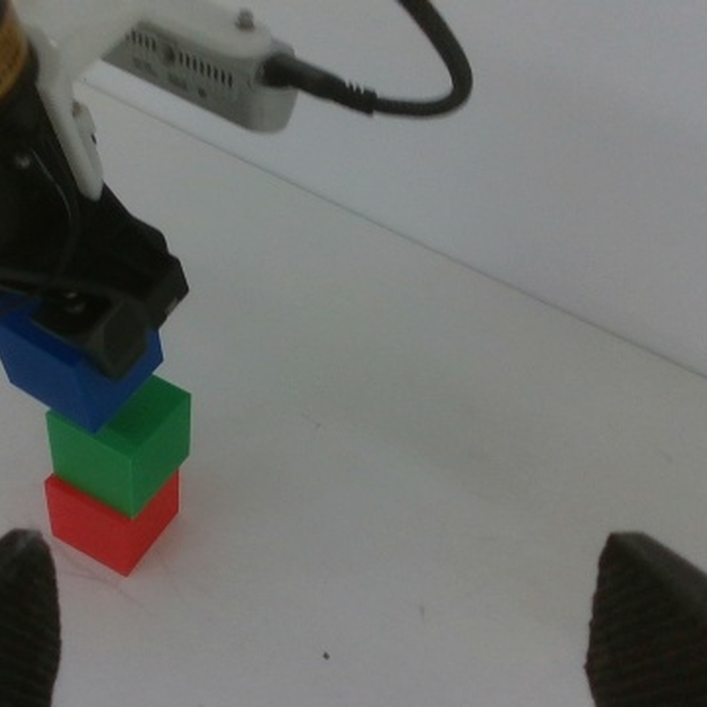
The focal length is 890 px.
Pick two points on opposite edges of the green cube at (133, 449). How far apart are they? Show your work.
Real size ≈ 7.3 cm
Opposite edges: (57, 475), (189, 432)
Size in the image = √((189 - 57)² + (475 - 432)²) = 139 px
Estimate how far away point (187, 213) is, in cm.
72.3
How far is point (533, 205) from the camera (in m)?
0.655
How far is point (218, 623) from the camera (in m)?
0.481
